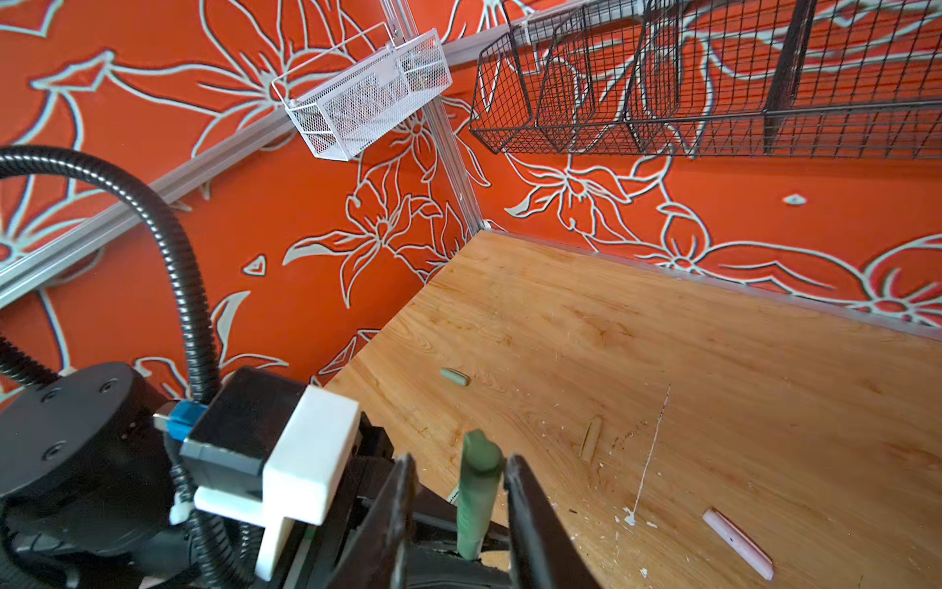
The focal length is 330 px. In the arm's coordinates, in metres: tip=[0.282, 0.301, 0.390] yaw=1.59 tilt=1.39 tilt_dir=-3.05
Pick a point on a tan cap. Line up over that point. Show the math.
Tan cap: at (591, 438)
Spot straight below the gripper: (456, 473)
Error right in the picture ≈ 0.048 m
Error up in the picture ≈ 0.182 m
Picture right, in the arm's axes = (cos(yaw), sin(yaw)) = (cos(1.59), sin(1.59)) = (-0.019, 1.000)
Picture up, in the arm's axes = (-sin(yaw), cos(yaw)) = (-1.000, -0.019)
Move = error right × picture right + error up × picture up = 0.048 × (-0.019, 1.000) + 0.182 × (-1.000, -0.019) = (-0.183, 0.045) m
New position = tip + move = (0.282, 0.301) + (-0.183, 0.045) = (0.099, 0.346) m
Distance to move = √((-0.183)² + 0.045²) = 0.188 m
Lined up before moving (within 0.02 m)? 0.188 ≥ 0.02, so no
